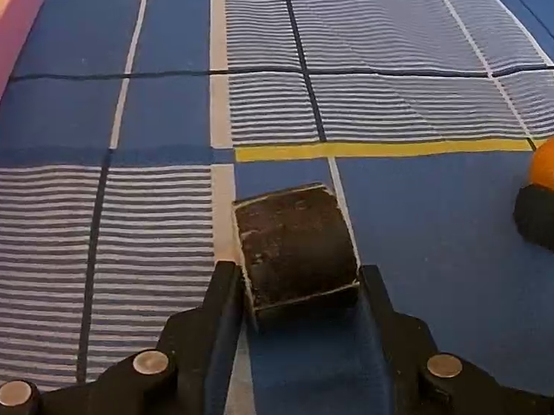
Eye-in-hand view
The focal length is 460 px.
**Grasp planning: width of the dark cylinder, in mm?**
Just about 27 millimeters.

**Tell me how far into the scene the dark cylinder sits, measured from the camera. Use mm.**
About 104 millimeters from the camera.

